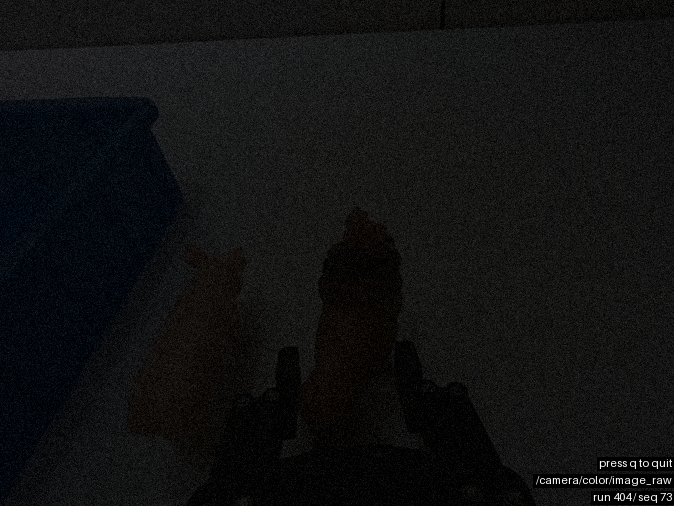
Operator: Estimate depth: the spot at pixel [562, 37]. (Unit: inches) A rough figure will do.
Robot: Close to 15 inches.
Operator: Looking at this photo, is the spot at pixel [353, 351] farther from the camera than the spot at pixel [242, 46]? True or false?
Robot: false
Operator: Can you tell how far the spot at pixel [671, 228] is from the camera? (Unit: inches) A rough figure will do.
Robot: Its depth is about 9 inches.
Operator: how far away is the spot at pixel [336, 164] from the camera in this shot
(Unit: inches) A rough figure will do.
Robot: I'd estimate 12 inches.
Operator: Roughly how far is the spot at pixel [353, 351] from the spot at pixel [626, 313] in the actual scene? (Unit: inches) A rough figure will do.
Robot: That's roughly 6 inches.
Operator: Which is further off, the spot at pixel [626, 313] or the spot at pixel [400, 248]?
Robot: It would be the spot at pixel [400, 248].
